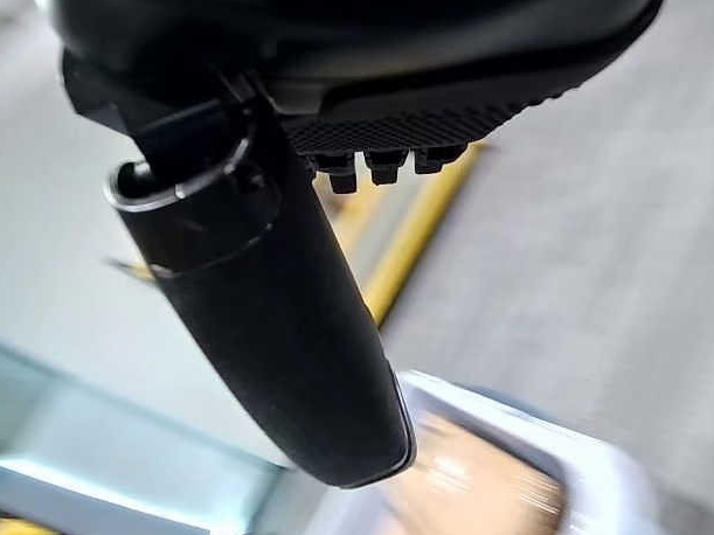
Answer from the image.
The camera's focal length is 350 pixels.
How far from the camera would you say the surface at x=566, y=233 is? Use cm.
101cm
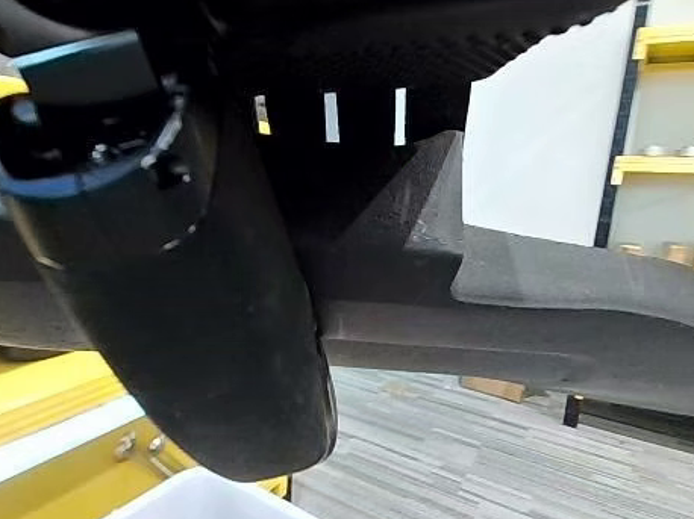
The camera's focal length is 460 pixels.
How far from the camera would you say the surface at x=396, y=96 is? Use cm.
8cm
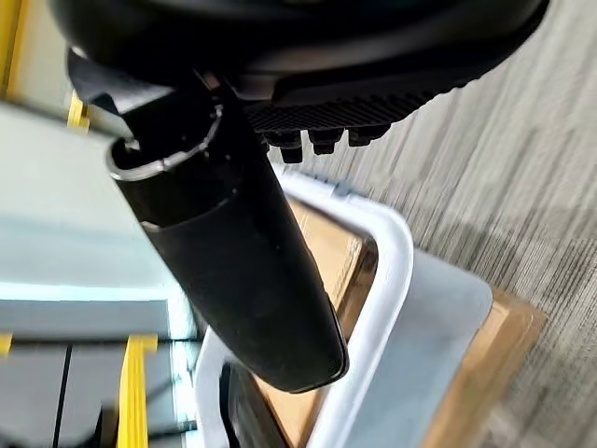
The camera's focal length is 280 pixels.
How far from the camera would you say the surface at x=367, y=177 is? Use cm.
99cm
